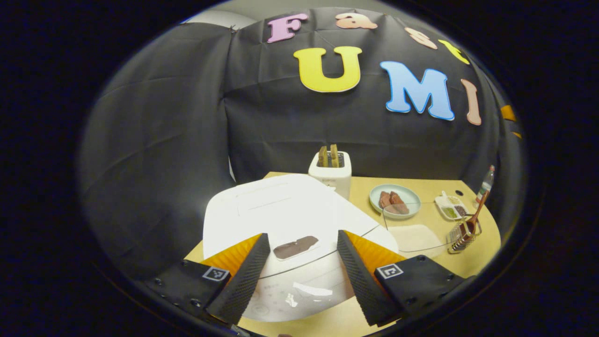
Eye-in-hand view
Question: Compare the depth of the pale green plate located at x=409, y=197 and the white toaster located at x=330, y=172; which is closer to the camera?
Answer: white toaster

Question: Compare the depth of the point at x=339, y=142 and the point at x=244, y=130; which is closer to the camera?
Answer: point at x=339, y=142

Question: Compare the depth of the point at x=318, y=99 and the point at x=243, y=122; which is closer to the camera?
Answer: point at x=318, y=99

Question: Compare the depth of the point at x=336, y=142 and the point at x=248, y=177; which is closer to the camera?
Answer: point at x=336, y=142

Question: What's the depth to the point at x=337, y=178 in cm?
Answer: 41.2

Question: How far are the white toaster located at x=330, y=172 and the pale green plate located at x=409, y=197 from each other in cm?
Answer: 40.1

Question: I'm wondering how far the point at x=244, y=130 is from the point at x=339, y=142. Measure in cm.
Answer: 55.7

